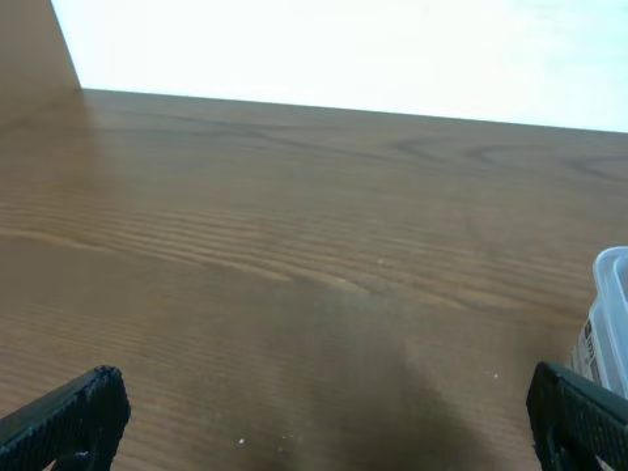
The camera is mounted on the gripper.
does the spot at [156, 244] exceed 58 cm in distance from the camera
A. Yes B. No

B. No

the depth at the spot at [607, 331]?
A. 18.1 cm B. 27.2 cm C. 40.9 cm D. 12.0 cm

A. 18.1 cm

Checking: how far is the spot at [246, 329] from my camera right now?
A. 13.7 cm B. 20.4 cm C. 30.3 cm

C. 30.3 cm

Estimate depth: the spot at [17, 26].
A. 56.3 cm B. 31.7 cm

A. 56.3 cm

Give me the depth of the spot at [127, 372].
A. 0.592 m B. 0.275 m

B. 0.275 m

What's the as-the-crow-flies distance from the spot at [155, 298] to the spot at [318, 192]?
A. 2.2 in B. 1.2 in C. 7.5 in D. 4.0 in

C. 7.5 in

